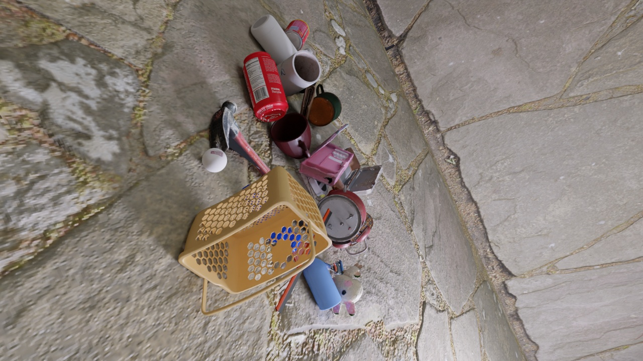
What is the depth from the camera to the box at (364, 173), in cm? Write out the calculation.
Opposite edges: (350, 147), (336, 189)
True span parallel to the image plane ≈ 12.4 cm
Span in pixels = √((350 - 336)² + (189 - 147)²) = 44 px
Focal length ≈ 460 px
Depth = focal length × true span / span in pixels = 460 × 12.4 / 44 = 129.6 cm
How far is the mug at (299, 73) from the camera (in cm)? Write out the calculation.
Opposite edges: (281, 80), (318, 61)
True span parallel to the image plane ≈ 10.4 cm
Span in pixels = √((318 - 281)² + (80 - 61)²) = 42 px
Depth = focal length × true span / span in pixels = 460 × 10.4 / 42 = 113.9 cm
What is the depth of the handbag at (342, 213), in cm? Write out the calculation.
Opposite edges: (333, 189), (355, 244)
True span parallel to the image plane ≈ 14.2 cm
Span in pixels = √((355 - 333)² + (244 - 189)²) = 59 px
Depth = focal length × true span / span in pixels = 460 × 14.2 / 59 = 110.7 cm
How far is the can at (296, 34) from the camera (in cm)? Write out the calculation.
Opposite edges: (288, 24), (303, 46)
True span parallel to the image plane ≈ 7.7 cm
Span in pixels = √((303 - 288)² + (46 - 24)²) = 27 px
Depth = focal length × true span / span in pixels = 460 × 7.7 / 27 = 131.2 cm
